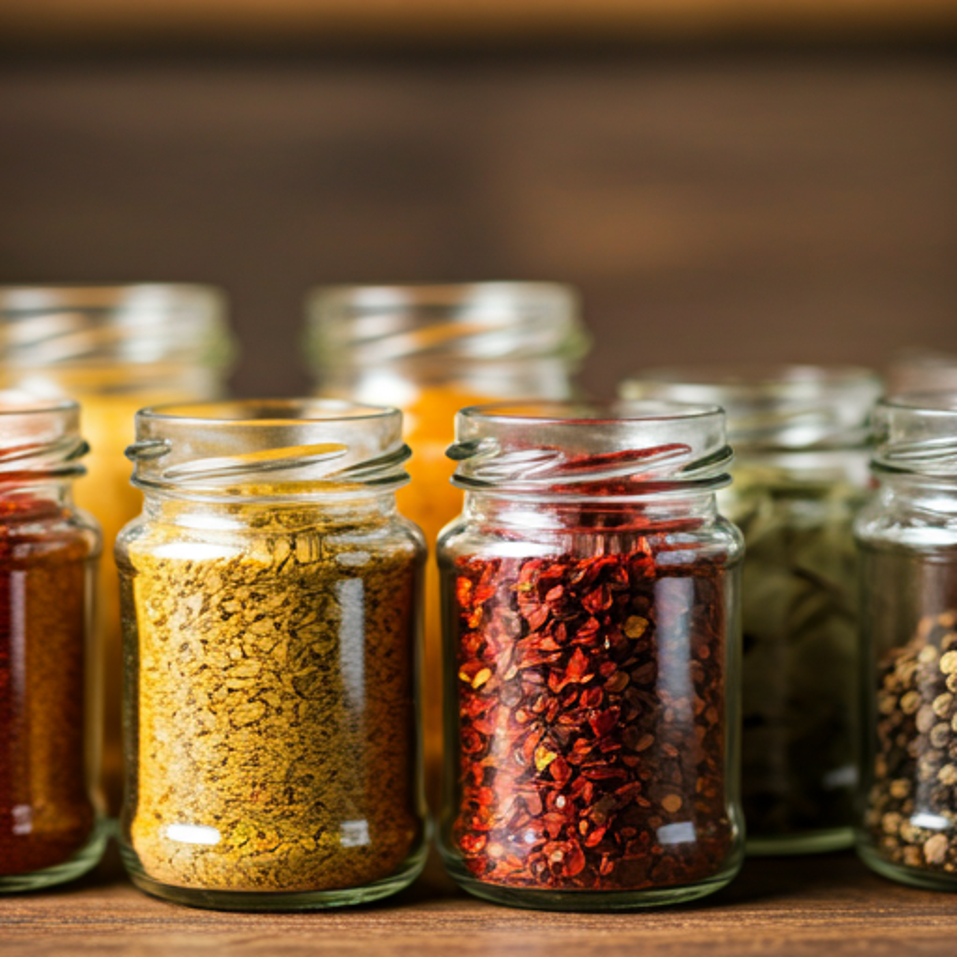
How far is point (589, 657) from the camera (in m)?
0.515
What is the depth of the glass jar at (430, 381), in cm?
60.3
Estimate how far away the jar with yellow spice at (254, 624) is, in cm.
51.7
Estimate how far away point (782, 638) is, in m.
0.562
